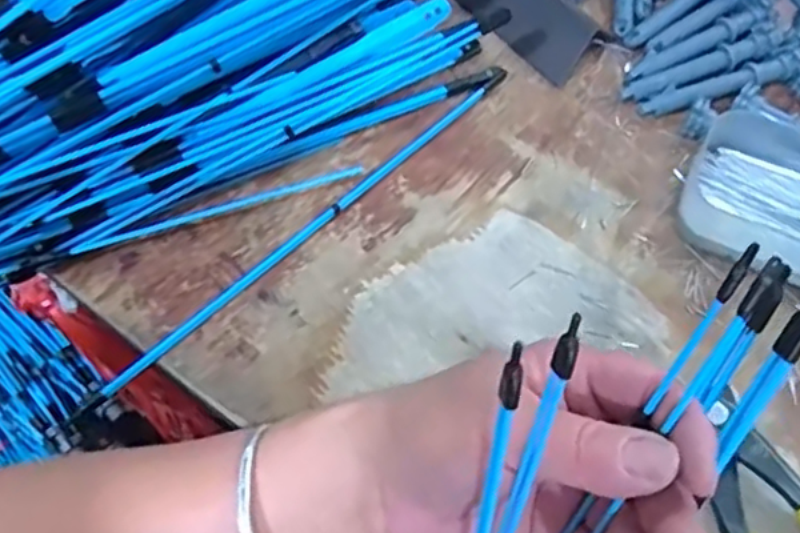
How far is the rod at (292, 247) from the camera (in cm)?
35.9
